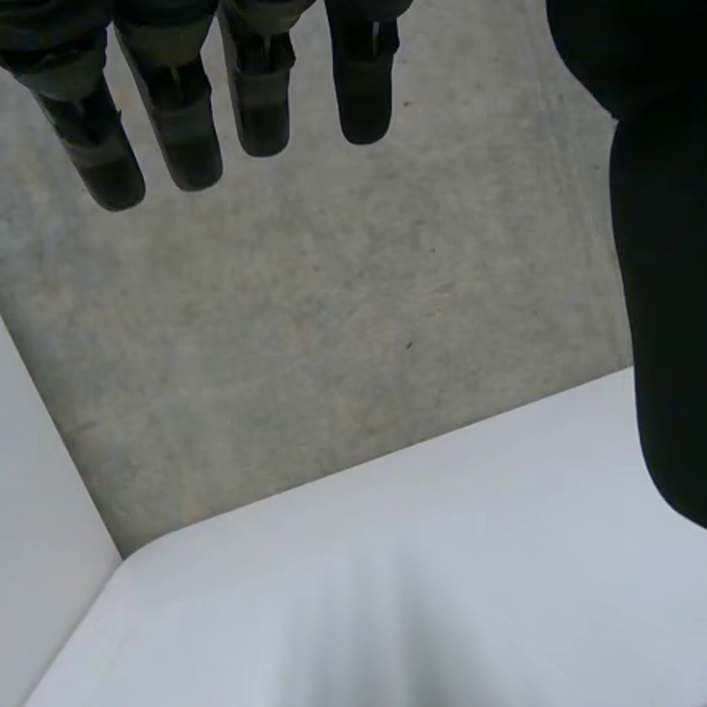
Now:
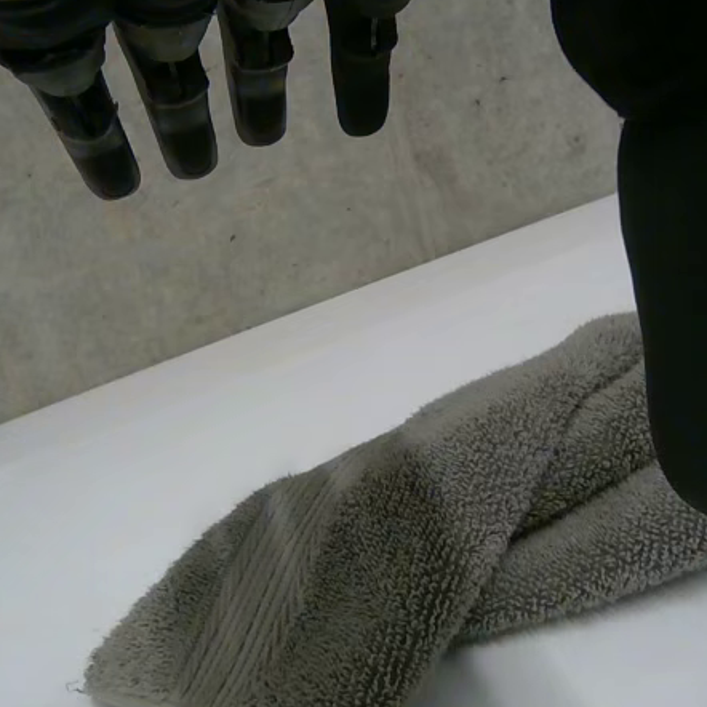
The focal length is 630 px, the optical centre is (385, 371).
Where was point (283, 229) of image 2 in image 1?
[463, 336]
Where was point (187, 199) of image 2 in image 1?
[364, 307]
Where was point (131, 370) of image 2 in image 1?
[301, 481]
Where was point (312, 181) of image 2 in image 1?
[495, 285]
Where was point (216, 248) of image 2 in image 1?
[392, 357]
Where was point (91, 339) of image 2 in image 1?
[264, 449]
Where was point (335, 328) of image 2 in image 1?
[521, 452]
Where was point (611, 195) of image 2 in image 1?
out of view
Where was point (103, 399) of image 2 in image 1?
[273, 515]
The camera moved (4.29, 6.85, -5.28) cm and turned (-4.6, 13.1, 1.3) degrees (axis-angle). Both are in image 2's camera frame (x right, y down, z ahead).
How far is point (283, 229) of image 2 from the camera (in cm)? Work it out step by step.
Match in image 1: (463, 336)
Lens distortion: small
Without the rotation = (463, 336) rotated by (4.6, -13.1, -1.3) degrees = (317, 285)
Disparity in y = 285 − 229 = 56 px
Pixels from centre = 285 − 371 = -86 px
Depth = (focal length × move down − pixels from centre × move ahead) / disparity = (630 × 6.85 − (-86) × (-5.28)) / 56 = (4315.5 − 454.08) / 56 = 3861.42 / 56 = 69.0 cm
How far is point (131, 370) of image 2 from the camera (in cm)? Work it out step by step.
Match in image 1: (301, 481)
Lens distortion: small
Without the rotation = (301, 481) rotated by (4.6, -13.1, -1.3) degrees = (151, 438)
Disparity in y = 438 − 370 = 68 px
Pixels from centre = 438 − 371 = 67 px
Depth = (focal length × move down − pixels from centre × move ahead) / disparity = (630 × 6.85 − 67 × (-5.28)) / 68 = (4315.5 − (-353.76)) / 68 = 4669.26 / 68 = 68.7 cm
